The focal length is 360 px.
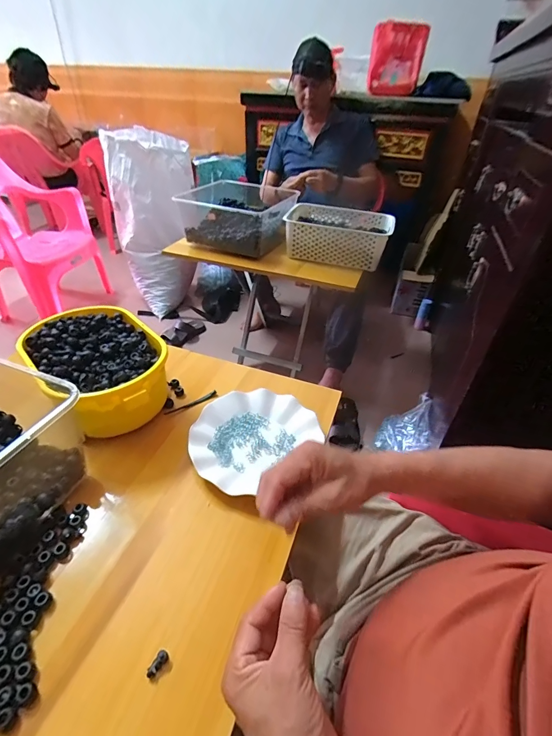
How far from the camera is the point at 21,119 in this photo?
1992 millimetres

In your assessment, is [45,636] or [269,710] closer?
[269,710]

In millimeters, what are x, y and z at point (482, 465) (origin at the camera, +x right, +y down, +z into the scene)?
(222, 104, 383)

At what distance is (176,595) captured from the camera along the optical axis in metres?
0.377

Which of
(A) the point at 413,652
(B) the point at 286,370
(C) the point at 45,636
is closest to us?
(A) the point at 413,652

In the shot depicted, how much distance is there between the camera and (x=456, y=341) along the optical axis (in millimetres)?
1554

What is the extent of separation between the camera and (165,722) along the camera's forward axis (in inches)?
11.94

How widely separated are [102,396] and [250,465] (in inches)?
8.25

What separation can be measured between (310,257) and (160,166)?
0.892 m

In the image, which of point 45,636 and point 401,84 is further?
point 401,84

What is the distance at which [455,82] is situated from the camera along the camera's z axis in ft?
4.902

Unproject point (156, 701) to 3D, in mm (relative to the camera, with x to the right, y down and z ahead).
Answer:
(-104, 292, 312)

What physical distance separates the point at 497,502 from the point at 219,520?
314 mm

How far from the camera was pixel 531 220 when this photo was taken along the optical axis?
0.666 m

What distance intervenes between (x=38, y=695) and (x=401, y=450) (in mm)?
928

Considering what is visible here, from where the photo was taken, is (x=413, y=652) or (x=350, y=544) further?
(x=350, y=544)

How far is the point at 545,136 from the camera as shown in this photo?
600 mm

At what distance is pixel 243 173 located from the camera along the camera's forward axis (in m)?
1.823

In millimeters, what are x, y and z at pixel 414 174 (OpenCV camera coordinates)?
(657, -920, 1692)

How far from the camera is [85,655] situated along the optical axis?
1.071 ft

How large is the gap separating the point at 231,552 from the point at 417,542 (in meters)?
0.231

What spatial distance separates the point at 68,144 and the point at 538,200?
255.2cm

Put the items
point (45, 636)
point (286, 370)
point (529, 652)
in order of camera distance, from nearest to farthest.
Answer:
point (529, 652)
point (45, 636)
point (286, 370)
